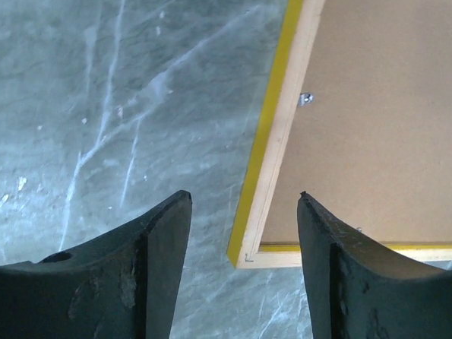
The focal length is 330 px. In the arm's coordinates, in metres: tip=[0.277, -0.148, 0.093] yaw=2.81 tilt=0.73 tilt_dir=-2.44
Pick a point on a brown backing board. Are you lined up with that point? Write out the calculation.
Brown backing board: at (439, 46)
Where the gripper would land, going straight down: (196, 152)
Gap right in the picture ≈ 0.209 m
Gap up in the picture ≈ 0.075 m
Picture right, in the arm's axes = (cos(yaw), sin(yaw)) = (cos(2.81), sin(2.81)) = (-0.946, 0.326)
Picture up, in the arm's axes = (-sin(yaw), cos(yaw)) = (-0.326, -0.946)
Move = gap right * picture right + gap up * picture up = 0.209 * (-0.946, 0.326) + 0.075 * (-0.326, -0.946) = (-0.222, -0.003) m
Goal = tip + move = (0.277, -0.148) + (-0.222, -0.003) = (0.055, -0.151) m
Distance to move = sqrt((-0.222)^2 + (-0.003)^2) = 0.222 m
Lined up (within 0.02 m)? 0.222 >= 0.02, so no
